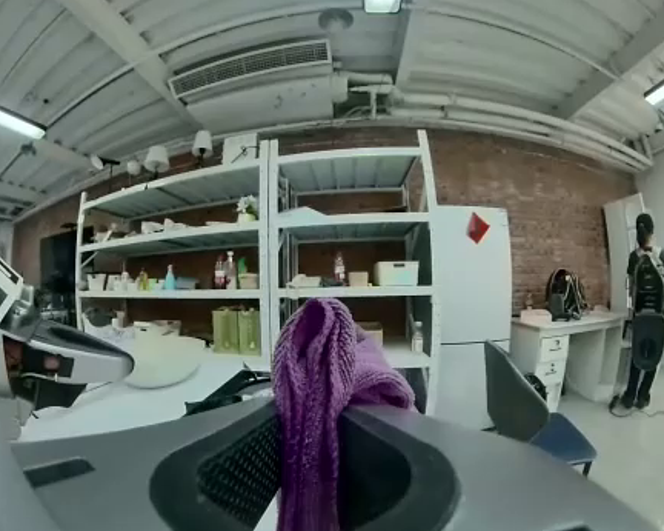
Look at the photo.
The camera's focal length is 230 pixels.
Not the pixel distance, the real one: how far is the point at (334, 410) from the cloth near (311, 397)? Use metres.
0.01 metres.
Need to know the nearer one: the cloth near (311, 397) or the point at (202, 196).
The cloth near (311, 397).
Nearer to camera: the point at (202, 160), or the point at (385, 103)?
The point at (202, 160).
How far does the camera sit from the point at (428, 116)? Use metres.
1.82 metres.
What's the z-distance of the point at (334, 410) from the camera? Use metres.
0.08 metres.
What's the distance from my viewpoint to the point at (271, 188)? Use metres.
1.41 metres.
